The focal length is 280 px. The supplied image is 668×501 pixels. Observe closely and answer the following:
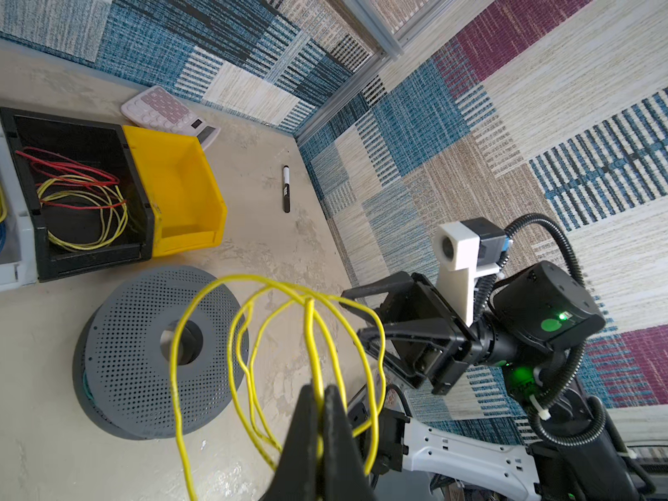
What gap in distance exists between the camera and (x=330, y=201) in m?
0.929

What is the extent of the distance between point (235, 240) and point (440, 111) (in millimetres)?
581

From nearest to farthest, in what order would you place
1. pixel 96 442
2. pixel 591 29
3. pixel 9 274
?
pixel 9 274 < pixel 96 442 < pixel 591 29

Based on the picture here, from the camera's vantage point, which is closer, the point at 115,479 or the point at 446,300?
the point at 446,300

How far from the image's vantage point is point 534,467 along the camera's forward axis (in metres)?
0.433

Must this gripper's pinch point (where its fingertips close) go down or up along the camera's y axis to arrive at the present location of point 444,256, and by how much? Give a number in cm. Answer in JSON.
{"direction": "up", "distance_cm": 4.4}

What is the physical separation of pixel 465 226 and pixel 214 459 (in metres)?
0.440

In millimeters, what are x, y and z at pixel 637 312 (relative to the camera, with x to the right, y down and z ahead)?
(576, 109, 562)

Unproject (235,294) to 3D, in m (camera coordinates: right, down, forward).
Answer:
(-0.188, 0.077, 0.526)

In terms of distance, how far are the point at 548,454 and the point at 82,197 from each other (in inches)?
29.10

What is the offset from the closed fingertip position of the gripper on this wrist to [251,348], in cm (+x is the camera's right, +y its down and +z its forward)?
(-14.6, 11.7, 41.2)

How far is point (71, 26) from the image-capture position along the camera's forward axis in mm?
424

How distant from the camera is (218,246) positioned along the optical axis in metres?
0.535

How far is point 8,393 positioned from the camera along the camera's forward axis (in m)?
0.278

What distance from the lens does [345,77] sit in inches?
31.52

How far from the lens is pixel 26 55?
0.397 metres

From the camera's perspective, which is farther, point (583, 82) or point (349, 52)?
point (349, 52)

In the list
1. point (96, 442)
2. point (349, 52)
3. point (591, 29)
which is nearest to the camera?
point (96, 442)

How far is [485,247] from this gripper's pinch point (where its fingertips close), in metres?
0.198

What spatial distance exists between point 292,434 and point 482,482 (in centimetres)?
51.7

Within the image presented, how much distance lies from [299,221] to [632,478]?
674mm

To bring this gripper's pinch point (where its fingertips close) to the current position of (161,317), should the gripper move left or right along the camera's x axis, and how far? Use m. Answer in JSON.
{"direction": "left", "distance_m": 0.217}

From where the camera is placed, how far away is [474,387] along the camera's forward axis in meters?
0.737

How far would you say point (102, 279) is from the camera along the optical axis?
37.2 centimetres

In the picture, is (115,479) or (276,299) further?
(276,299)

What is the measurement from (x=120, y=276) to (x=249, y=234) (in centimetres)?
25.5

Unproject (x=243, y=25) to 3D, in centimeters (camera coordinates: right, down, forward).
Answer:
(-18.5, -42.7, 54.8)
